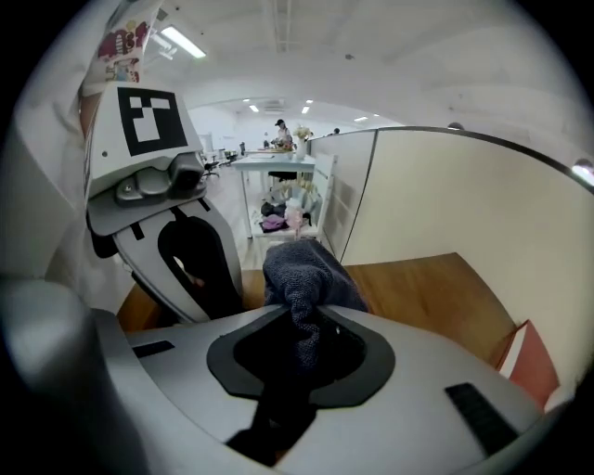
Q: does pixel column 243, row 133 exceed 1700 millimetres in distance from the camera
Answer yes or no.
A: Yes.
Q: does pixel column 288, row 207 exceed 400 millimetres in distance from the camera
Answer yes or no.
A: Yes.
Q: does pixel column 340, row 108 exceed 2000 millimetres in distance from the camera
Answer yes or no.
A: Yes.
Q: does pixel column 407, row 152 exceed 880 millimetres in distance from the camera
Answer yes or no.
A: No.
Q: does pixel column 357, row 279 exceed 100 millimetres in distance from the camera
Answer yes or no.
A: Yes.
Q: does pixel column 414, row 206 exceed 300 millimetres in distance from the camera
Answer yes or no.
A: Yes.
